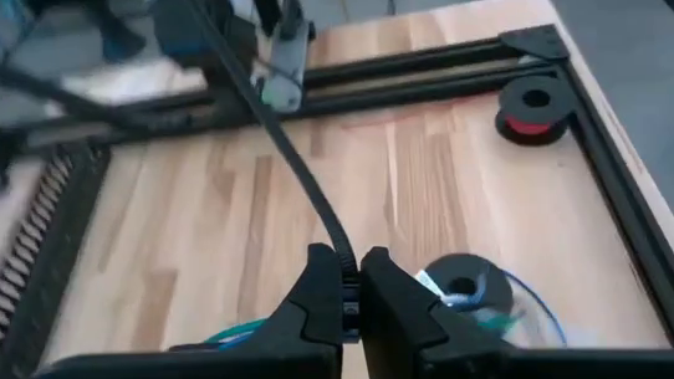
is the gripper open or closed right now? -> It's closed on a black cable or strap.
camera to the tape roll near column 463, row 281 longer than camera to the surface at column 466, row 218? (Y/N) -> N
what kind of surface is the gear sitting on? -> It's on a light wooden tabletop with a striped grain.
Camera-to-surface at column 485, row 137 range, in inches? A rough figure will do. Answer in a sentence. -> The depth of the surface at column 485, row 137 is 16 in.
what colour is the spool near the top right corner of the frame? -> It's black, with some red showing on it.
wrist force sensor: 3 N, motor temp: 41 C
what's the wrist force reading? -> 3 N
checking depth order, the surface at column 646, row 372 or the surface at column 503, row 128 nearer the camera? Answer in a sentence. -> Comparing the surface at column 646, row 372 and the surface at column 503, row 128, the smaller distance from the camera belongs to the surface at column 646, row 372.
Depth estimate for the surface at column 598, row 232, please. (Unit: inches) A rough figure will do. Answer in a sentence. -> By my estimate, the surface at column 598, row 232 is 13 in from the camera.
